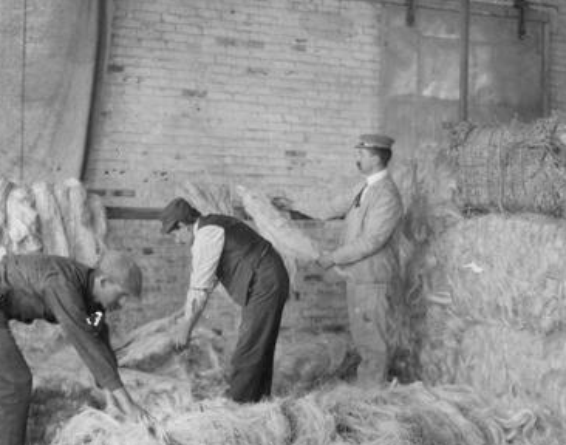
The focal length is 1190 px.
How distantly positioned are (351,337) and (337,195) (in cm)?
115

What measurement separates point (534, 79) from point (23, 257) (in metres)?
7.50

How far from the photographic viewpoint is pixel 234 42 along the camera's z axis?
1102 cm

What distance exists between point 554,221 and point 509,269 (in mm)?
483

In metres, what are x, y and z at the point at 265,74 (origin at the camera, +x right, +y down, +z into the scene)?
(-0.17, -1.39, 11.17)

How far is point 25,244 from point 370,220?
8.69 ft

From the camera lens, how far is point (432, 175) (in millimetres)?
9574

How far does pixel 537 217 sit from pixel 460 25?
4229 mm

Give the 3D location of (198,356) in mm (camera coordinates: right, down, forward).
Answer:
(-621, 985, 8825)

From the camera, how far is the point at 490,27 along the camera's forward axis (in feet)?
40.7

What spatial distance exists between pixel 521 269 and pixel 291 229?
1913 mm

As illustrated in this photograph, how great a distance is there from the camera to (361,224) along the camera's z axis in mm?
9096

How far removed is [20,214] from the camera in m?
9.24

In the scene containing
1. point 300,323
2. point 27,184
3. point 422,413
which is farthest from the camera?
point 300,323

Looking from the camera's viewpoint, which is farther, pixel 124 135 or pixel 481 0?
pixel 481 0

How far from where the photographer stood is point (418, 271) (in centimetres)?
945

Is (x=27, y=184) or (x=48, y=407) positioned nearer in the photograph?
(x=48, y=407)

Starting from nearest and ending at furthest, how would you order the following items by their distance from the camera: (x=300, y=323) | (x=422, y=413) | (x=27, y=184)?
1. (x=422, y=413)
2. (x=27, y=184)
3. (x=300, y=323)

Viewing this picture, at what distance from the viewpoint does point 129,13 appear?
34.6 ft

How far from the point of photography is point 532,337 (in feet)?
26.5

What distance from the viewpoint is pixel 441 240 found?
9237 millimetres

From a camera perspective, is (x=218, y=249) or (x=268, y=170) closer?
(x=218, y=249)

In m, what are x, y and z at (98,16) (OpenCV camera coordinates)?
(-1.59, -1.78, 10.25)
